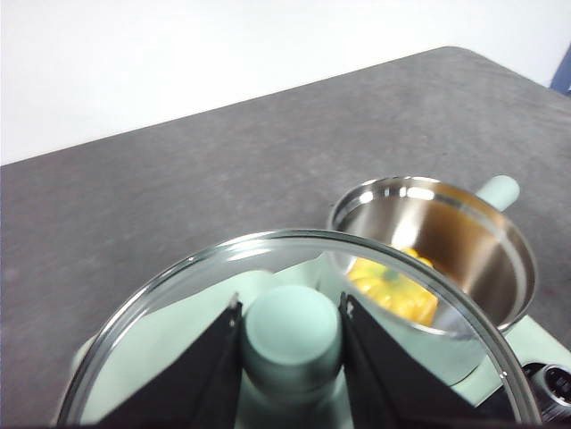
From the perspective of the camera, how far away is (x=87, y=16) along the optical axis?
0.495m

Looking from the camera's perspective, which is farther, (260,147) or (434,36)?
(434,36)

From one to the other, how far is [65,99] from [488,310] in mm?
556

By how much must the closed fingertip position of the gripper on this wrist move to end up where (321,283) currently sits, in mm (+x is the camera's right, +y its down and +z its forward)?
(12, 2, 60)

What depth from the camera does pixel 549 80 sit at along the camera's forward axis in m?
1.383

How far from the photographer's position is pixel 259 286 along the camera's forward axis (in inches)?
7.12

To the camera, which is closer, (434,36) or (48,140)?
(48,140)

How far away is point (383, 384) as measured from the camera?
0.076 meters

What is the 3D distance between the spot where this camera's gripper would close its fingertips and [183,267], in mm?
67

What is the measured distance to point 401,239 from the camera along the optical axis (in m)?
0.389

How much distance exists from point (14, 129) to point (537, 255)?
68.3cm

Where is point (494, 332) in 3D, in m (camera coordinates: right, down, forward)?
(0.076, 0.044, 0.154)

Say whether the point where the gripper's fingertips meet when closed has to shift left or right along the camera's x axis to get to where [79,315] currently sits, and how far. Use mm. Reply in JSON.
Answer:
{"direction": "left", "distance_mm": 209}

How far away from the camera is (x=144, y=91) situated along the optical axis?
596 millimetres

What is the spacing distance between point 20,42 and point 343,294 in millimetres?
507

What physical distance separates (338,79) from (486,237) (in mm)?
528

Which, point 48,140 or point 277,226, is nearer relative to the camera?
point 277,226

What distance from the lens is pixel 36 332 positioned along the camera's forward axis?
0.384 m

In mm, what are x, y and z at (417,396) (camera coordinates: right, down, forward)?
(22, 32, 72)

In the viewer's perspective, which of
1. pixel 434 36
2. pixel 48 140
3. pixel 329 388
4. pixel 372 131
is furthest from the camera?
pixel 434 36

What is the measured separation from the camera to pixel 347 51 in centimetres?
78.0

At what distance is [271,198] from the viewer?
0.540 meters

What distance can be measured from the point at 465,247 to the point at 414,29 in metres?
0.642

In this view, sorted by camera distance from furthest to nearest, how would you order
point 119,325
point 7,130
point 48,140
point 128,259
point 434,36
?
1. point 434,36
2. point 48,140
3. point 7,130
4. point 128,259
5. point 119,325

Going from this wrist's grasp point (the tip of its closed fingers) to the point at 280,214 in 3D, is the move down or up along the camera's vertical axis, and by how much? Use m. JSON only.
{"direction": "up", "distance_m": 0.030}

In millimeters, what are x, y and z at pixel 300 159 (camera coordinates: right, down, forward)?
(12, -83, 604)

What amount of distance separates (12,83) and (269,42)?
0.372 metres
